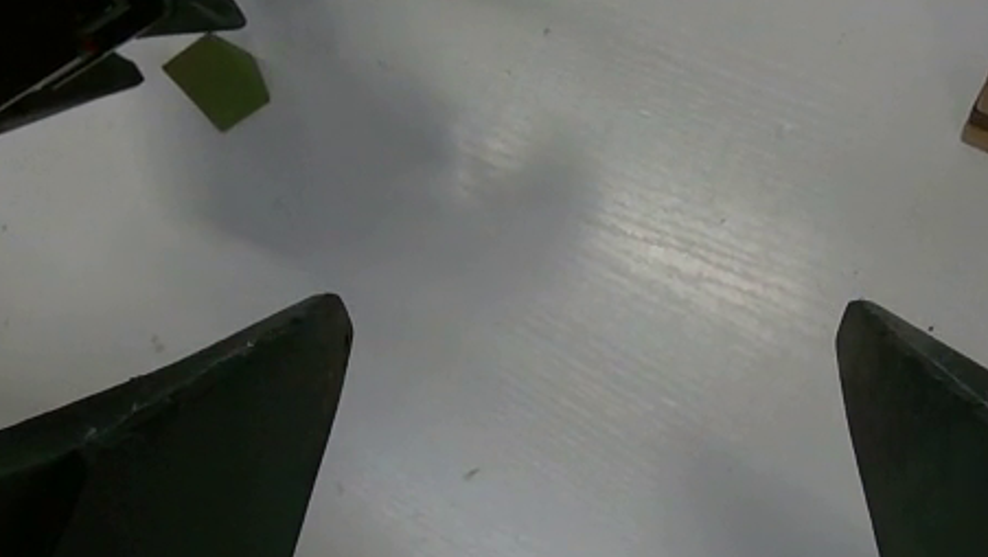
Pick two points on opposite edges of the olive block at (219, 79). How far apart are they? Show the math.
Physical size ≈ 3.3 cm
Opposite edges: (193, 104), (248, 53)
Size in the image = √((248 - 193)² + (104 - 53)²) = 75 px
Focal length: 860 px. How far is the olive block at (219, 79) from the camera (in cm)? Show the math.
Distance = focal length × physical size / size in the image = 860 × 3.3 / 75 = 37.8 cm
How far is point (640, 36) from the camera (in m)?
0.346
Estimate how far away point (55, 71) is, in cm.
27.6
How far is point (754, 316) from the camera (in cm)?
31.1
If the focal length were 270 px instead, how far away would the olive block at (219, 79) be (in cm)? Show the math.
Distance = focal length × physical size / size in the image = 270 × 3.3 / 75 = 11.9 cm
